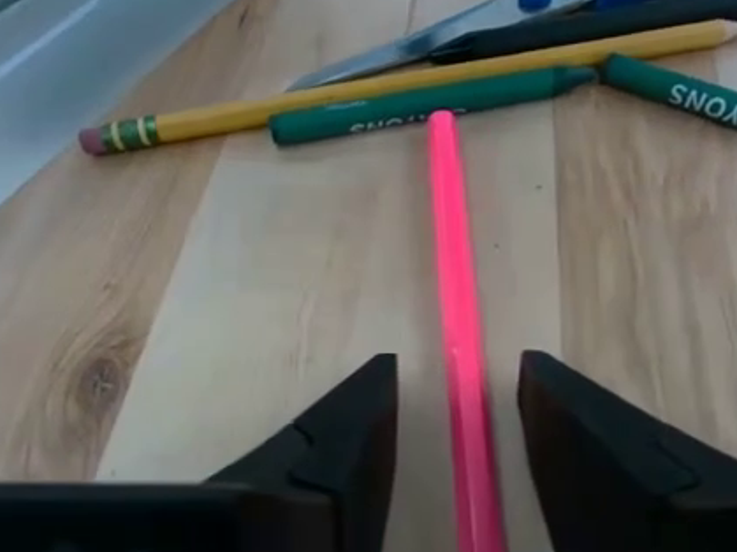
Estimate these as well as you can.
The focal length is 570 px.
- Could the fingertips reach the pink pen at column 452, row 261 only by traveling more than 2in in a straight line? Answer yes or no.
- no
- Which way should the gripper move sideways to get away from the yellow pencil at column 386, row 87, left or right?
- right
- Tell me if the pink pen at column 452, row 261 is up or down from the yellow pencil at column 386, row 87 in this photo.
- down
